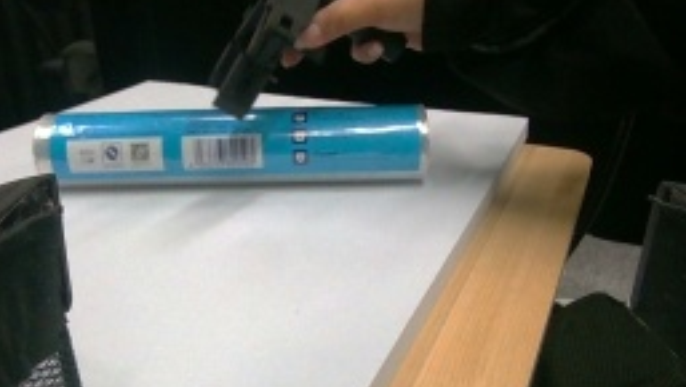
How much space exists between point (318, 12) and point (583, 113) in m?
0.189

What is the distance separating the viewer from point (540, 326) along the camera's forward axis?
1.092ft

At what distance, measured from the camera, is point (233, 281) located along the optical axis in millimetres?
336

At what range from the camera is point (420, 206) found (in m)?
0.427

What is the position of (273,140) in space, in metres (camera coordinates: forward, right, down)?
(0.433, -0.053, -0.040)

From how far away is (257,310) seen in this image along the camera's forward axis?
311 mm

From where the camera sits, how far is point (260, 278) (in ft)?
1.116

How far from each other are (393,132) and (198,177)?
0.507 feet

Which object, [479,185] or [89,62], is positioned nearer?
[479,185]

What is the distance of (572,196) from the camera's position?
0.487 metres

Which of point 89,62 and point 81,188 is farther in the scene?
point 89,62

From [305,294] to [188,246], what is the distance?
9.5 cm

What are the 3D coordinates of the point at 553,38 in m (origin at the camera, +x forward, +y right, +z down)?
(0.375, 0.133, -0.098)

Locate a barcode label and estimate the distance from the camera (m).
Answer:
[222,150], 0.434 m

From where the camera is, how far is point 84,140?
430 millimetres

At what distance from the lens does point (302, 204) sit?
0.431m

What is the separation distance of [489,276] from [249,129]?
20.0 cm
